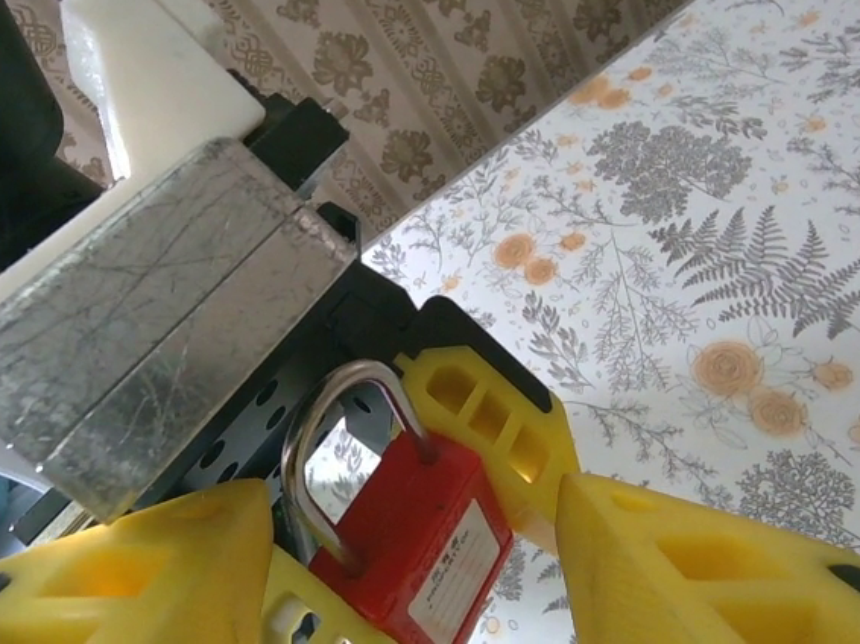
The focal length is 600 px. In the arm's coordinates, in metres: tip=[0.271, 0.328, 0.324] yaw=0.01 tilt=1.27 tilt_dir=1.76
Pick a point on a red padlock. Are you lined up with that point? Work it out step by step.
Red padlock: at (426, 555)
Going straight down, the gripper lands at: (414, 505)
Error right in the image ≈ -0.011 m (as if seen from straight overhead; perspective puts the point's pixel right of the landing spot)
Error up in the image ≈ 0.002 m
Image right, in the arm's axes = (cos(yaw), sin(yaw)) = (cos(0.01), sin(0.01)) = (1.000, 0.010)
Image up, in the arm's axes = (-sin(yaw), cos(yaw)) = (-0.010, 1.000)
Move = error right × image right + error up × image up = -0.011 × (1.000, 0.010) + 0.002 × (-0.010, 1.000) = (-0.011, 0.002) m
Target = tip + move = (0.271, 0.328) + (-0.011, 0.002) = (0.260, 0.330) m
Length of the move = √((-0.011)² + 0.002²) = 0.011 m
Lined up (within 0.02 m)? 0.011 < 0.02, so yes
